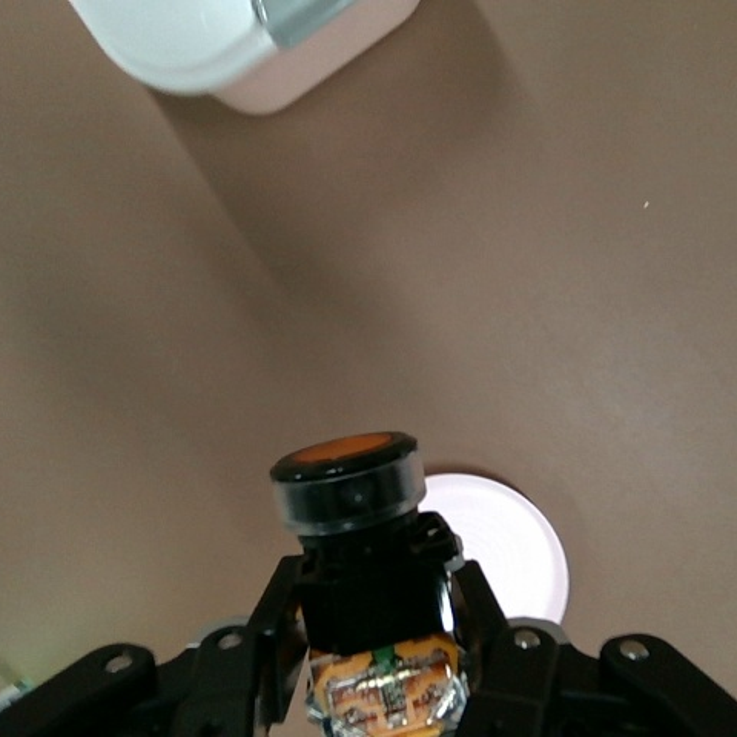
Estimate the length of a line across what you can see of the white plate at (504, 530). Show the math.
Physical size ≈ 14.7 cm
Edge pixels: (452, 475), (563, 613)
Size in the image = √((563 - 452)² + (613 - 475)²) = 177 px
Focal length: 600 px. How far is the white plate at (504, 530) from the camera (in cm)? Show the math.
Distance = focal length × physical size / size in the image = 600 × 14.7 / 177 = 49.8 cm
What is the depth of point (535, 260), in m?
0.483
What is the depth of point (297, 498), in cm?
12.6
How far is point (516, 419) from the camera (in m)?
0.496
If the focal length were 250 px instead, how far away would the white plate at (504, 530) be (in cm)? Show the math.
Distance = focal length × physical size / size in the image = 250 × 14.7 / 177 = 20.8 cm
